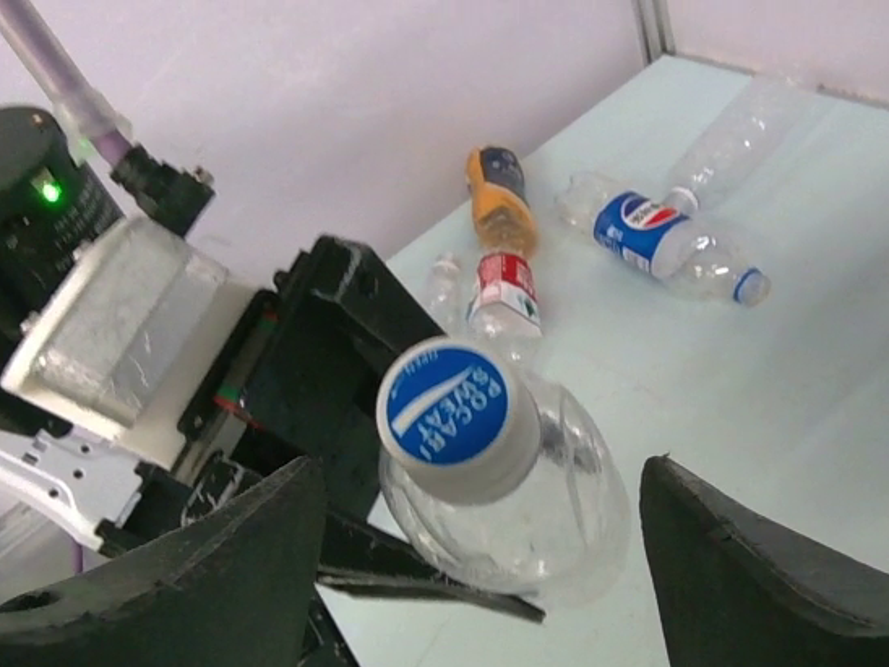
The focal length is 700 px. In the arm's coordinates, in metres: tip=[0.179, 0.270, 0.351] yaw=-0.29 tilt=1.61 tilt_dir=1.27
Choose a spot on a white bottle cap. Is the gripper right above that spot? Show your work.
White bottle cap: pixel (455, 401)
Going straight down, the gripper lands at: (479, 474)
Gap right in the picture ≈ 0.004 m
Gap up in the picture ≈ 0.001 m
Picture right, in the arm's axes = (cos(yaw), sin(yaw)) = (cos(-0.29), sin(-0.29)) = (0.958, -0.286)
Picture up, in the arm's axes = (-sin(yaw), cos(yaw)) = (0.286, 0.958)
Move = gap right × picture right + gap up × picture up = 0.004 × (0.958, -0.286) + 0.001 × (0.286, 0.958) = (0.004, 0.000) m
Target = tip + move = (0.179, 0.270) + (0.004, 0.000) = (0.183, 0.270) m
Distance to move = √(0.004² + 0.000²) = 0.004 m
Lined up (within 0.02 m)? 0.004 < 0.02, so yes
